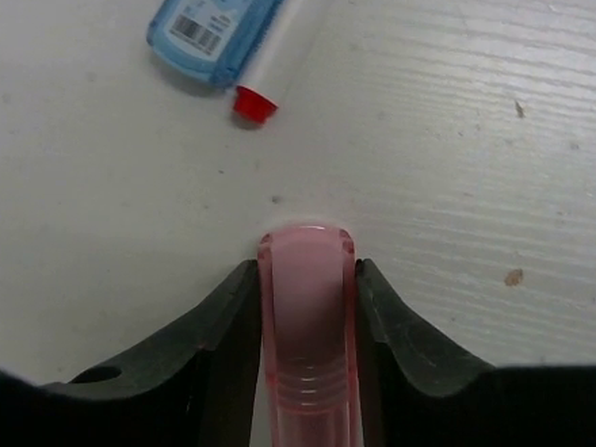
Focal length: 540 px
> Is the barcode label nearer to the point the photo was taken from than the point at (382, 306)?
No
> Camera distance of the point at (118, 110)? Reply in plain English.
Around 0.159 meters.
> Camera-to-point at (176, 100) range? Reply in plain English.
Around 0.157 meters.
